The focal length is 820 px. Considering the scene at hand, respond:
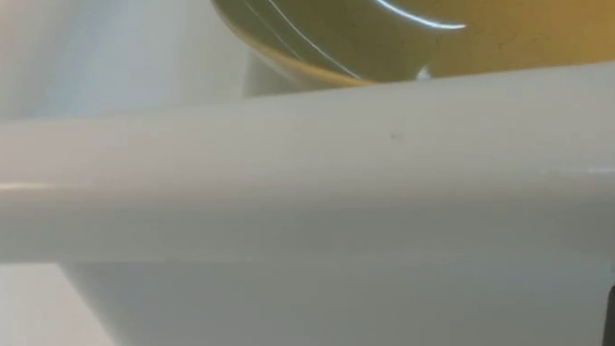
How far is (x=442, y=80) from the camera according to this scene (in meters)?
0.137

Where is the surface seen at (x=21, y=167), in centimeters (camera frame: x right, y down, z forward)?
(-4.6, -0.1, 13.6)

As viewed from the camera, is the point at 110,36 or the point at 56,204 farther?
the point at 110,36

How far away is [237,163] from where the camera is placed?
0.424ft

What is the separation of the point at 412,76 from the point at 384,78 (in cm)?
1.5

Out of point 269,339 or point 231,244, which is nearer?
point 231,244

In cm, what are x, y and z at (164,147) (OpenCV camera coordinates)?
(-2.3, -0.4, 13.4)

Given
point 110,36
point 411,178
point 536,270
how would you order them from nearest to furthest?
point 411,178 → point 536,270 → point 110,36

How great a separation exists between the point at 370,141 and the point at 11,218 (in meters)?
0.058

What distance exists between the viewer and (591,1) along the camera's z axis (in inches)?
14.34

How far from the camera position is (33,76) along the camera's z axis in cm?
17.9

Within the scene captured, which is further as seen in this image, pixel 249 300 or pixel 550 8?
pixel 550 8

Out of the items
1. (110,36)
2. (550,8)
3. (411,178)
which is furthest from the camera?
(550,8)

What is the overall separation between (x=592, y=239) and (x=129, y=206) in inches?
2.82

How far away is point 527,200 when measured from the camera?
0.120 meters

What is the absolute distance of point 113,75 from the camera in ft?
0.733

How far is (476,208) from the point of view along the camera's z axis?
12.2cm

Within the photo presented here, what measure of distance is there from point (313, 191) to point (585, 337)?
0.282 feet

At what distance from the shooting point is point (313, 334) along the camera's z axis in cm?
18.7

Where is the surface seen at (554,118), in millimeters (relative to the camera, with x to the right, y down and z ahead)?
(38, -8, 126)

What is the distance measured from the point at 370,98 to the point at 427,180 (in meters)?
0.020

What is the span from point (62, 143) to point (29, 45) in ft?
0.167

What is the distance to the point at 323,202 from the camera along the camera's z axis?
0.126 meters
